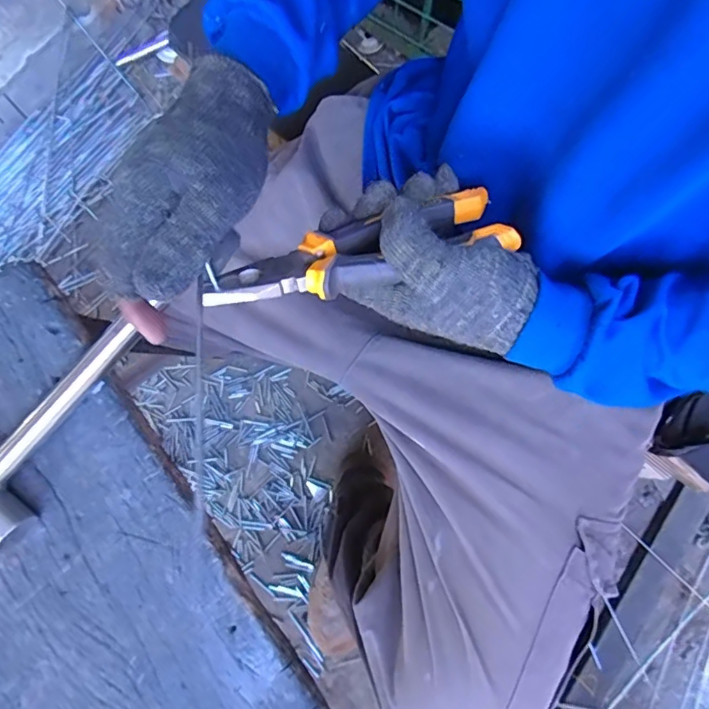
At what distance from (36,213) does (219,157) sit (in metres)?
0.775

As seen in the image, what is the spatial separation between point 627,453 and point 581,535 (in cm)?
7.7

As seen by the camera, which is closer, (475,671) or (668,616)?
(475,671)

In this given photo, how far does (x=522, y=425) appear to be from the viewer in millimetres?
399

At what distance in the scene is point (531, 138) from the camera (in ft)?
0.960

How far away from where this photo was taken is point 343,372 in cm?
45.1

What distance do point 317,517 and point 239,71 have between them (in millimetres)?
676

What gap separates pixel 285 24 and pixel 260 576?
753 mm

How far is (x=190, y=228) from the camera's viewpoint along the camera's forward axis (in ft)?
0.907

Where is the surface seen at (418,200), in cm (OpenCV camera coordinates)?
(4.2, -10.2, 34.6)

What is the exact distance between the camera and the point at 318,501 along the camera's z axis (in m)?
0.832

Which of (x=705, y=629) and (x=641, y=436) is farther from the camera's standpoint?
(x=705, y=629)

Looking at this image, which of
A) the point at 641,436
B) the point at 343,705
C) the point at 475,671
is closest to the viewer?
the point at 475,671

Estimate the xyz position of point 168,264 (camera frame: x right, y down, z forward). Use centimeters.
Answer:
(-9.8, -4.8, 27.5)

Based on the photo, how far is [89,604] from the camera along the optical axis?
1.405ft

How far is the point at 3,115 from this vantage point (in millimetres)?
863

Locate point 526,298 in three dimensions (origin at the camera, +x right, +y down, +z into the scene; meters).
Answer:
(0.099, -0.032, 0.300)

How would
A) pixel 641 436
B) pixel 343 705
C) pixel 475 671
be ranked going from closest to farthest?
1. pixel 475 671
2. pixel 641 436
3. pixel 343 705

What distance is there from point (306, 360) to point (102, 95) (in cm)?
74.8

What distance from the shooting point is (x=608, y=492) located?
383mm

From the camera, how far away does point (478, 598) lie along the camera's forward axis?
35.6 cm

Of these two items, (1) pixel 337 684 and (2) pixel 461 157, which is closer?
(2) pixel 461 157

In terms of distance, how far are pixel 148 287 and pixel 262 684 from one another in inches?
13.18
